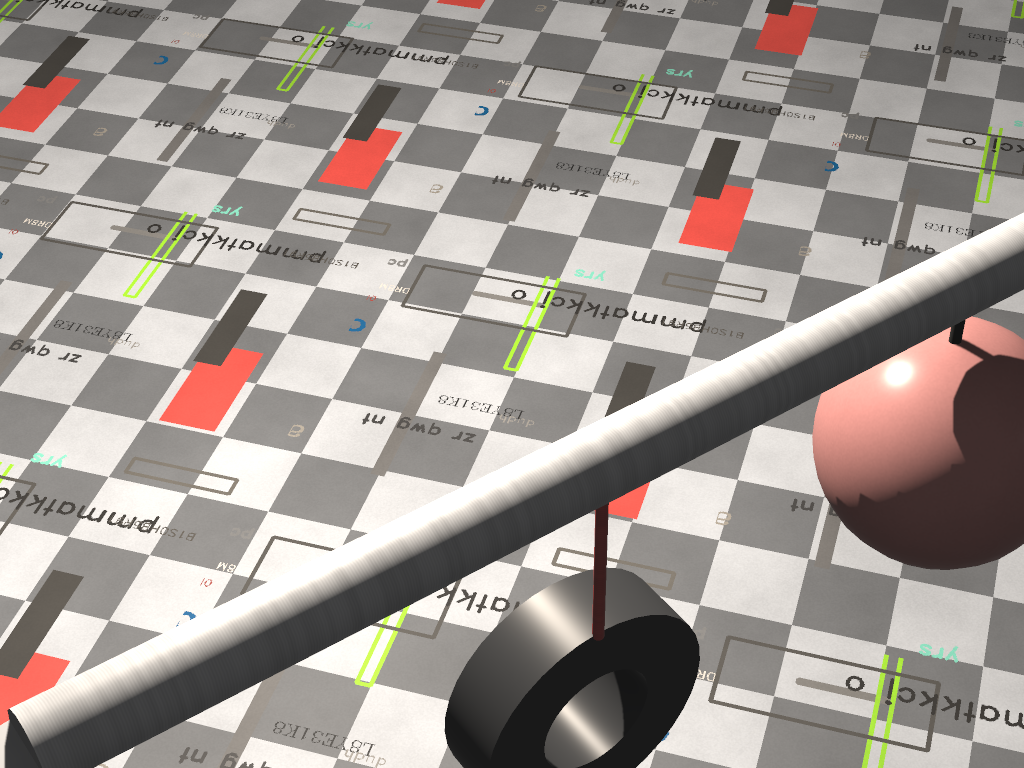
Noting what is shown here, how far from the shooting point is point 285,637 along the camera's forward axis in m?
0.35

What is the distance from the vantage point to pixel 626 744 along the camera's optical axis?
47.0 cm

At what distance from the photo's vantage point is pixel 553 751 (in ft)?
1.52

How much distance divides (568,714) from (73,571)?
10.93 inches

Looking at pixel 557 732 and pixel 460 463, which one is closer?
pixel 557 732

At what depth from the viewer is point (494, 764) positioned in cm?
43.8

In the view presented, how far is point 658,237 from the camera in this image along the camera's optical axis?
840 millimetres

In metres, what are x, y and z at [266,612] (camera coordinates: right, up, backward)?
(-0.048, -0.044, -0.353)

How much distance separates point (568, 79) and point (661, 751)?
16.87 inches

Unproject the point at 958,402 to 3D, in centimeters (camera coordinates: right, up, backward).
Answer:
(10.9, -0.4, -44.5)

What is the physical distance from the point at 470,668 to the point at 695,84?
0.55m

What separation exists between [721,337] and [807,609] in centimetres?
15.7

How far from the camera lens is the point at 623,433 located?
0.39 m

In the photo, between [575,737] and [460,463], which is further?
[460,463]

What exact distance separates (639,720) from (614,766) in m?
0.01

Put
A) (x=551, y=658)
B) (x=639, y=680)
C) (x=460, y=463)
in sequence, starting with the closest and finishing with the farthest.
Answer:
1. (x=551, y=658)
2. (x=639, y=680)
3. (x=460, y=463)

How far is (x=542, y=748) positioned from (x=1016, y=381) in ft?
0.48

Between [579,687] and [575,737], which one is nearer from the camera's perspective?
[579,687]

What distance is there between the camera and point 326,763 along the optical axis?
0.62 metres

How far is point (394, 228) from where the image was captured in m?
0.85

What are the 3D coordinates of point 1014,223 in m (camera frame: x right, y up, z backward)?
(0.122, 0.039, -0.445)

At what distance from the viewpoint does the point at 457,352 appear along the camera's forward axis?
0.78 metres

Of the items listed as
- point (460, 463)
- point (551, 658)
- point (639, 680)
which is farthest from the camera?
point (460, 463)
